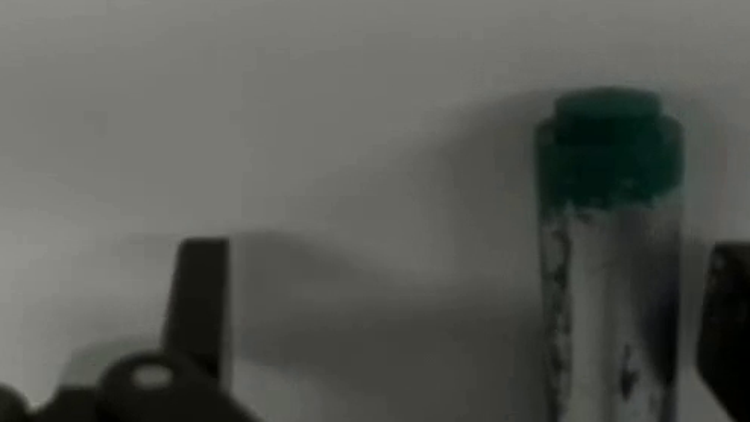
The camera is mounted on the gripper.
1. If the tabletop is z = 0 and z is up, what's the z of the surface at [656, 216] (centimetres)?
1.8 cm
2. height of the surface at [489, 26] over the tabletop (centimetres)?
0.0 cm
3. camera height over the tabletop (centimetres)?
15.9 cm
